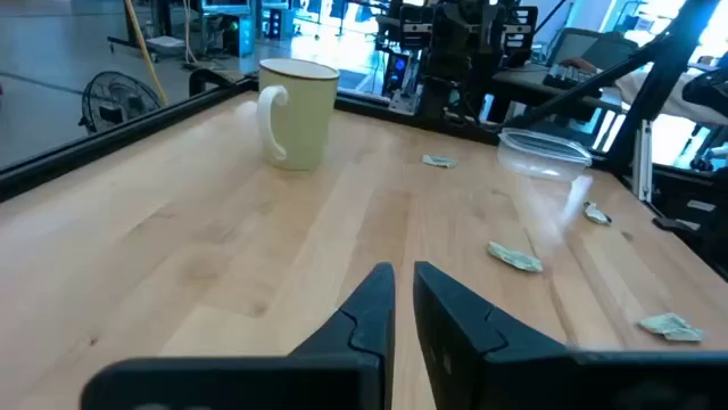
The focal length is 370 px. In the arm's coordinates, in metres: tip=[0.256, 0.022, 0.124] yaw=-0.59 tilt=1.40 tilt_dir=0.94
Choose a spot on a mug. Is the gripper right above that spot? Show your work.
Mug: pixel (299, 83)
Spot straight below the gripper: below the picture
Error right in the picture ~ -0.080 m
Error up in the picture ~ 0.329 m
Picture right, in the arm's axes = (cos(yaw), sin(yaw)) = (cos(-0.59), sin(-0.59)) = (0.831, -0.556)
Picture up, in the arm's axes = (-sin(yaw), cos(yaw)) = (0.556, 0.831)
Move = error right * picture right + error up * picture up = -0.080 * (0.831, -0.556) + 0.329 * (0.556, 0.831) = (0.116, 0.318) m
New position = tip + move = (0.256, 0.022) + (0.116, 0.318) = (0.372, 0.340) m
Length of the move = sqrt(0.116**2 + 0.318**2) = 0.338 m
Lined up (within 0.02 m)? 0.338 >= 0.02, so no
